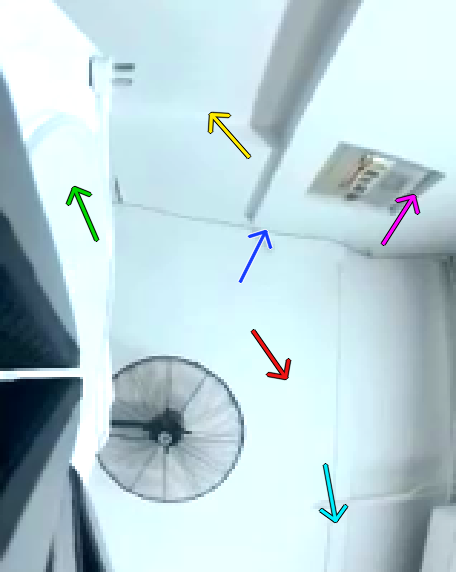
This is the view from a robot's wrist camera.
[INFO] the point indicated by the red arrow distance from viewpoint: 195 cm.
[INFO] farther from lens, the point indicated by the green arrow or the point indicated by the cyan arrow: The point indicated by the cyan arrow.
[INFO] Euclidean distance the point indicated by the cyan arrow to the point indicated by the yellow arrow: 245 cm.
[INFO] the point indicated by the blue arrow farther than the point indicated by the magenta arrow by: 53 cm.
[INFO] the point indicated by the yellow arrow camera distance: 145 cm.
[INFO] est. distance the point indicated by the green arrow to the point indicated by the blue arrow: 195 cm.
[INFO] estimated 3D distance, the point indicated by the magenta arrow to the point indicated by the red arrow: 128 cm.
